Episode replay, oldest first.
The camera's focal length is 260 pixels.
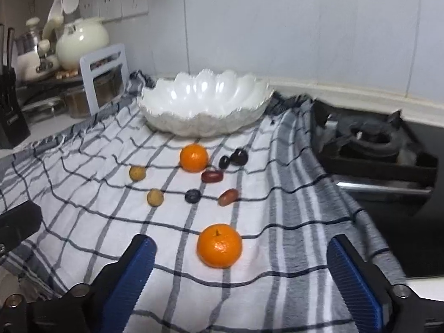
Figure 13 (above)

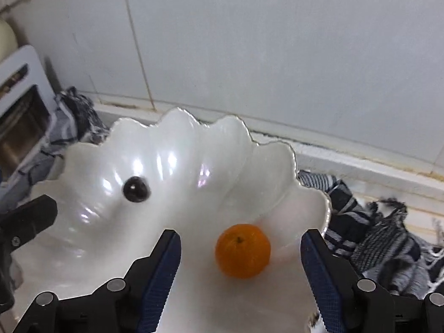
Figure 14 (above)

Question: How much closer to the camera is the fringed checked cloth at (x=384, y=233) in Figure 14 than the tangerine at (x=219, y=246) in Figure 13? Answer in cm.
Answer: 3.8cm

